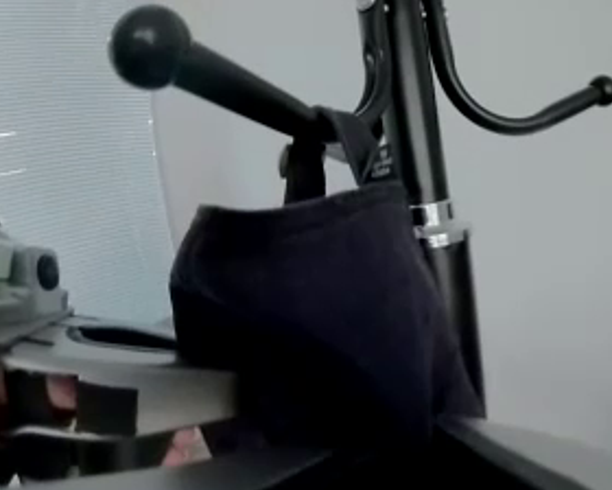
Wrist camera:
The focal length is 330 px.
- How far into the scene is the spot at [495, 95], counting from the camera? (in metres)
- 0.651 metres
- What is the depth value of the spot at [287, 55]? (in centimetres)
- 117.3 centimetres
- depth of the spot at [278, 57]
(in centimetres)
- 121.2 centimetres
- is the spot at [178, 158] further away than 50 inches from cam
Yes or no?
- yes
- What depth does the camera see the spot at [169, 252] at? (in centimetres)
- 169.2 centimetres
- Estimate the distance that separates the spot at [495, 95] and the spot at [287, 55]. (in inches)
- 31.9 inches
